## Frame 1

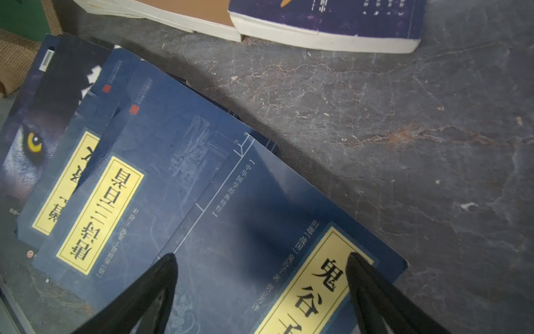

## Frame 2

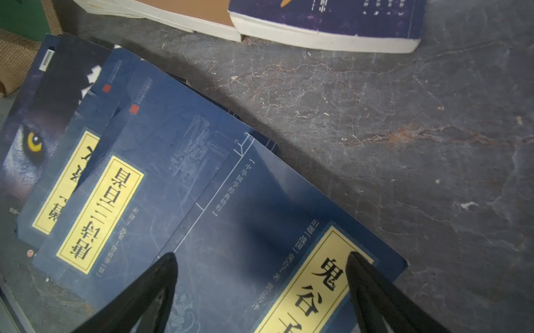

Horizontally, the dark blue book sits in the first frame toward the left.
